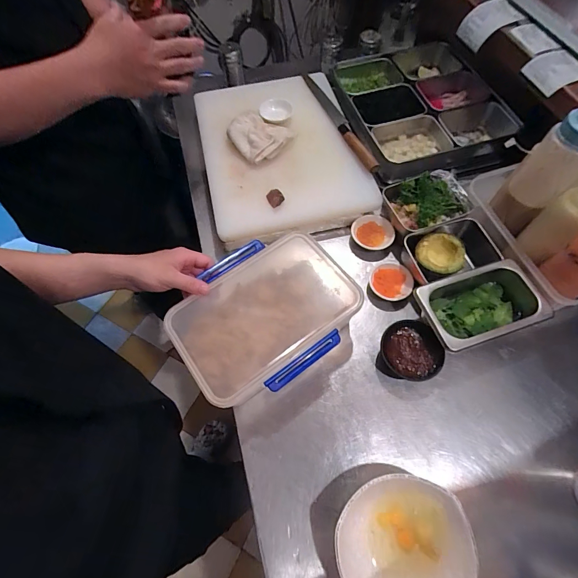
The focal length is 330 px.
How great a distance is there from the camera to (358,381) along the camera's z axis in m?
0.496

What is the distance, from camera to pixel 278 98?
688mm

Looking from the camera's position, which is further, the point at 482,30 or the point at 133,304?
the point at 133,304

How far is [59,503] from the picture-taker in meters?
0.261

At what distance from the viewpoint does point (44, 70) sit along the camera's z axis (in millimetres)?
432

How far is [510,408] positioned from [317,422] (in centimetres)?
28.0

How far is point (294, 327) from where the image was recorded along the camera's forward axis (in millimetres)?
517

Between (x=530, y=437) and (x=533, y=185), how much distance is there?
35.5 centimetres

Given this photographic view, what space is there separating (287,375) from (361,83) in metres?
0.736

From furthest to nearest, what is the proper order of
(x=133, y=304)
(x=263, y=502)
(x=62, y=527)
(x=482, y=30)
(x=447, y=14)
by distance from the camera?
(x=133, y=304) > (x=447, y=14) > (x=482, y=30) > (x=263, y=502) > (x=62, y=527)

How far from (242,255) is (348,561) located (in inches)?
15.60

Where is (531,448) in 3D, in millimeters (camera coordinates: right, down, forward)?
(330, 216, 448)

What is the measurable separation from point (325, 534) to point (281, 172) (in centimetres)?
56.5

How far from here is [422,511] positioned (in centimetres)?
39.0

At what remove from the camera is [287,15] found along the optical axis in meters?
1.145

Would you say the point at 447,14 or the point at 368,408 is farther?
the point at 447,14

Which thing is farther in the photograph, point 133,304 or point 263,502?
point 133,304

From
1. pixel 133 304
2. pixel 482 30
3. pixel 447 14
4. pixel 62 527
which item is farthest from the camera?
pixel 133 304

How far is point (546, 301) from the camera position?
48.1 centimetres

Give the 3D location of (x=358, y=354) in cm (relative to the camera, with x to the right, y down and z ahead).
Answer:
(10.8, 10.2, 51.6)

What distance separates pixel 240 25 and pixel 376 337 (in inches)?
50.19

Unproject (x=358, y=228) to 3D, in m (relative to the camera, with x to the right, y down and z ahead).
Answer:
(0.127, -0.111, 0.603)

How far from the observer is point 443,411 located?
18.61 inches
